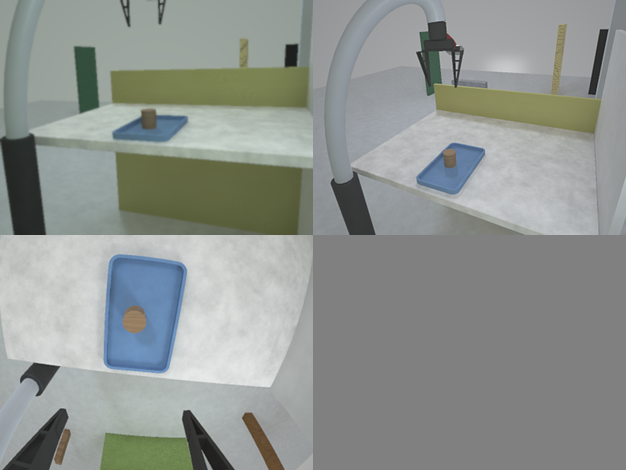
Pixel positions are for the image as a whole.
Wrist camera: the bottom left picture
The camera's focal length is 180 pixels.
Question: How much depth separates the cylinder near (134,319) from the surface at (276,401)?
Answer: 1.163m

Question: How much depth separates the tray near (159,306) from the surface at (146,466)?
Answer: 0.820m

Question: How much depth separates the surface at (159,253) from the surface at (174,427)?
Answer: 1.143m

